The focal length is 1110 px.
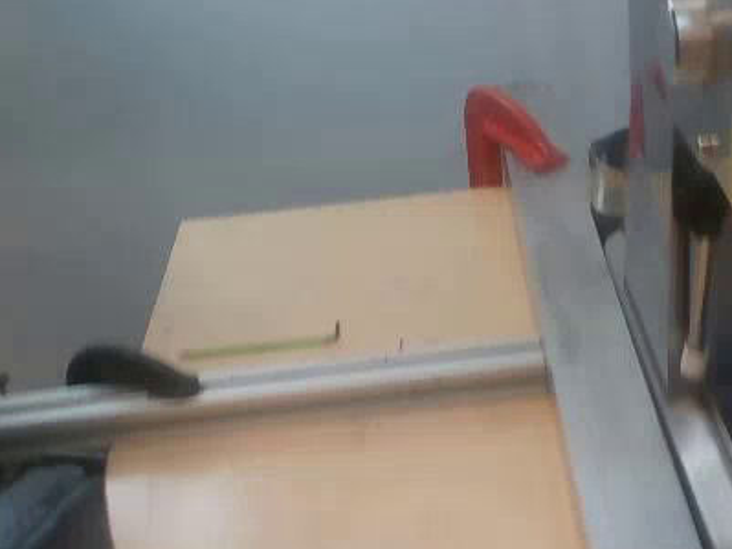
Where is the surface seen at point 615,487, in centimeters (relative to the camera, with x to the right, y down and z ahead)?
(12.6, 10.8, 56.0)

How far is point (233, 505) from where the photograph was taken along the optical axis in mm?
662

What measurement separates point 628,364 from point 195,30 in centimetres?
67.5

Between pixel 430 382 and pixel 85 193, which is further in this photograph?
pixel 85 193

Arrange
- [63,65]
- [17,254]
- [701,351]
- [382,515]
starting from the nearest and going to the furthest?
[701,351]
[382,515]
[63,65]
[17,254]

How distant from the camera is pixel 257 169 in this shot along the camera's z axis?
1216mm

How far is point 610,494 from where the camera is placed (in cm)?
55.6

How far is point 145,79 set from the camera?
118.0 centimetres

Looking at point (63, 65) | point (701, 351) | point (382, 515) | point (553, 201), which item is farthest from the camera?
point (63, 65)

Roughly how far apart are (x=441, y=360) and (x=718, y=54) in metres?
0.316

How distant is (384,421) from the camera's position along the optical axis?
703mm

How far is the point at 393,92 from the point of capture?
1.157 meters

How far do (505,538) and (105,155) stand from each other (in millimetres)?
771

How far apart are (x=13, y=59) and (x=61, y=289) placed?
0.920ft

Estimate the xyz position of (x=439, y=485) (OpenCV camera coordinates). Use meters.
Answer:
(0.043, 0.124, 0.650)

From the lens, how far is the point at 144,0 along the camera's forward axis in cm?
113.3

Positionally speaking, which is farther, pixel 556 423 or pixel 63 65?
pixel 63 65

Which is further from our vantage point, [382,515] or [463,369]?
[463,369]

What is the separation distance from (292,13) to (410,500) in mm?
633

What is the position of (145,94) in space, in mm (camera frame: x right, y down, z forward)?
(-233, -191, 1189)

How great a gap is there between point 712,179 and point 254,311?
15.86 inches

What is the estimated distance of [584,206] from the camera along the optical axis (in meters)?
0.788

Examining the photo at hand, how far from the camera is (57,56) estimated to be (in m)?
1.174
